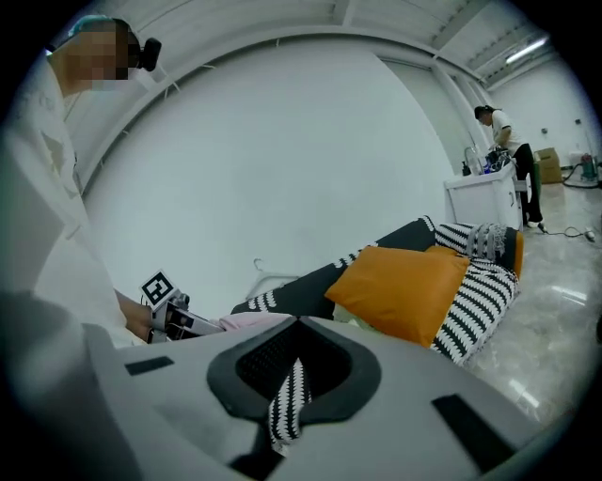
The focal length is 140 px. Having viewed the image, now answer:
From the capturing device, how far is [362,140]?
809mm

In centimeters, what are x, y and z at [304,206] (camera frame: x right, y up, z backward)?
(1.2, 22.2, -83.1)

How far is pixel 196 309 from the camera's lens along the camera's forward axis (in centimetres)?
84.9

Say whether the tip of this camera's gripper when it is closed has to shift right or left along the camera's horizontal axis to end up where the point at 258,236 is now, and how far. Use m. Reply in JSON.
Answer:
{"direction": "left", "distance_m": 0.257}

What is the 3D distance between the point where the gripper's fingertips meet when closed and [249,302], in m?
0.848

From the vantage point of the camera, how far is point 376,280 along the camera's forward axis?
1.618ft

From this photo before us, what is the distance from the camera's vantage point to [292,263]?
2.797ft

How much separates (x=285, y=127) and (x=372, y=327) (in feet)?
3.915

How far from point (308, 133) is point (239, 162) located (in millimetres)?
478

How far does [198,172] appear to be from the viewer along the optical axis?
0.776m

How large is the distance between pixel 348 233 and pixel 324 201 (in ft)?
0.800

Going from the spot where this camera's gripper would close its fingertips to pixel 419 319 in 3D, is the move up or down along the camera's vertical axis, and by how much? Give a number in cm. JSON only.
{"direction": "down", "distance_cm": 16.9}

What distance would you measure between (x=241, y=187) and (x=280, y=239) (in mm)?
405

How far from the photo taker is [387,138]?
814mm

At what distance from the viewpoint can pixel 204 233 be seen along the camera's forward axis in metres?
0.813

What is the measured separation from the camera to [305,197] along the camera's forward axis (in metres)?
0.827

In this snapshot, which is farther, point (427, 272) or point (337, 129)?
point (337, 129)

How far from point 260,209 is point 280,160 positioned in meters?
0.337

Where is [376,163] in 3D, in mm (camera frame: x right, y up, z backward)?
(505, 540, -828)

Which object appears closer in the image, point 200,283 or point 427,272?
point 427,272

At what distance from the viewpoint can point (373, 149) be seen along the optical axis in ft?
2.685

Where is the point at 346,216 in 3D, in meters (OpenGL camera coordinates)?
(0.274, 0.165, -0.847)

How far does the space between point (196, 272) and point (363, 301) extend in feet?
3.324

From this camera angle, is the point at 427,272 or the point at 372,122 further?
the point at 372,122

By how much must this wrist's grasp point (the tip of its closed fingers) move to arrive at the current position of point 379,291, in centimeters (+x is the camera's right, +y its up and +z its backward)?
(28.0, -11.8, -34.6)
